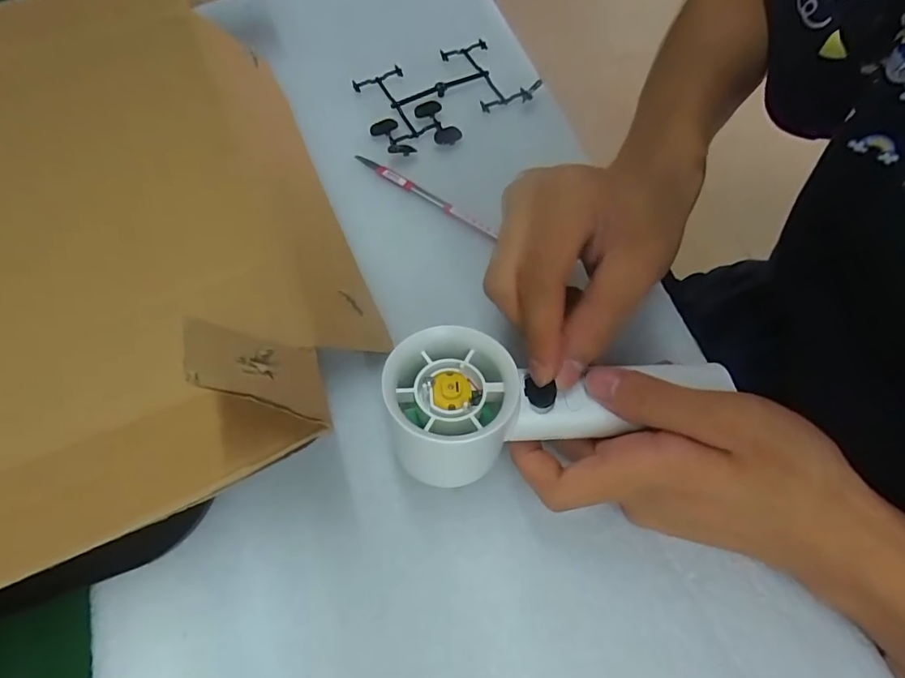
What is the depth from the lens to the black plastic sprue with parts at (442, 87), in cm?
34.8
